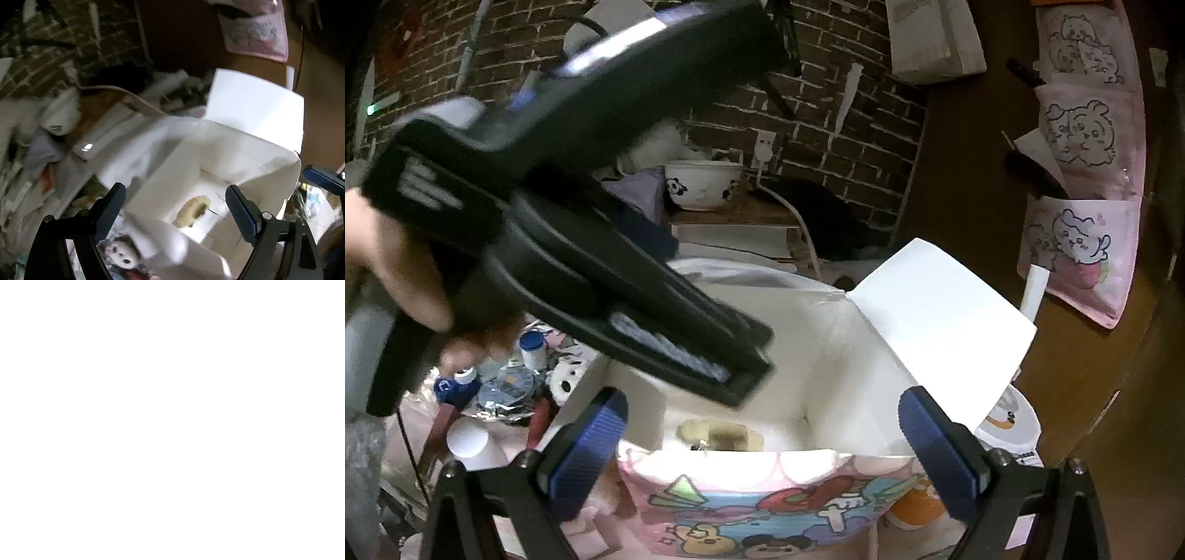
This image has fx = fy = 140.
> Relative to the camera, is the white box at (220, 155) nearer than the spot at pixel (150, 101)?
Yes.
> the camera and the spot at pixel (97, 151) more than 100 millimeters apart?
Yes.
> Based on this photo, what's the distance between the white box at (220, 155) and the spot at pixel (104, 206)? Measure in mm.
192
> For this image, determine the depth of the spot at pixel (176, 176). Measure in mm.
190
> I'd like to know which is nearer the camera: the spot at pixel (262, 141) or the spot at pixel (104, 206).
spot at pixel (104, 206)
